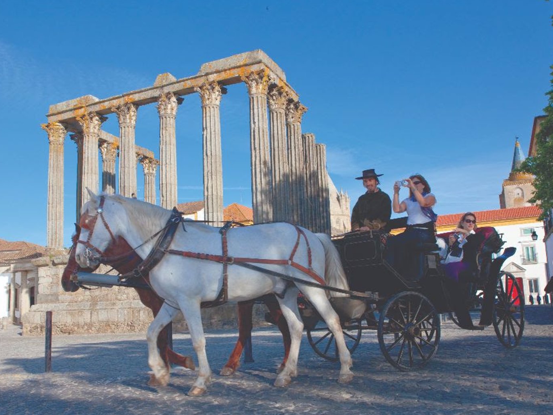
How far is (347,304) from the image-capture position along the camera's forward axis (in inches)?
245

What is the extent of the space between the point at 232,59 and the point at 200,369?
1841 centimetres

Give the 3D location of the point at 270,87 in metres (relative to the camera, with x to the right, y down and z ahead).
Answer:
(-0.28, -5.09, 22.35)

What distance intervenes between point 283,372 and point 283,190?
16267 millimetres

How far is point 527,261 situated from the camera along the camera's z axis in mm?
58751

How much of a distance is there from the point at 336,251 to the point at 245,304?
131cm

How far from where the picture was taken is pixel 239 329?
6.51 m

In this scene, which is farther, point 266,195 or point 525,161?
point 525,161

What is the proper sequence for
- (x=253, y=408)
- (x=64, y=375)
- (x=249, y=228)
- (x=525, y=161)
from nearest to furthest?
(x=253, y=408), (x=249, y=228), (x=64, y=375), (x=525, y=161)

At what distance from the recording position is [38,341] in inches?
638

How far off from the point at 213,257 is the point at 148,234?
0.74 metres

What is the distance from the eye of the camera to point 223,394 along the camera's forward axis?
508 centimetres

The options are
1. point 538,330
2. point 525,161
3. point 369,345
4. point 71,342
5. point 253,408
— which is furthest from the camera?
point 525,161

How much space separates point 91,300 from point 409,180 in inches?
613

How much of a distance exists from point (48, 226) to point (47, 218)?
44 centimetres

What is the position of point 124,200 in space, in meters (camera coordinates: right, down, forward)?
(-1.62, -0.08, 5.50)

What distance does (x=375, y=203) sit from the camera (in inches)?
258

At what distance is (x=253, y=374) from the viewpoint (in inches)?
251

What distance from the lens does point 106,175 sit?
28.8 meters

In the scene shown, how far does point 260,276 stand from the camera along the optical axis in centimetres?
543

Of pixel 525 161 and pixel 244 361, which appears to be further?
pixel 525 161

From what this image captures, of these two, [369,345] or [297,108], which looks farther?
[297,108]

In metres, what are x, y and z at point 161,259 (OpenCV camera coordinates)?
(-1.16, 0.52, 5.19)
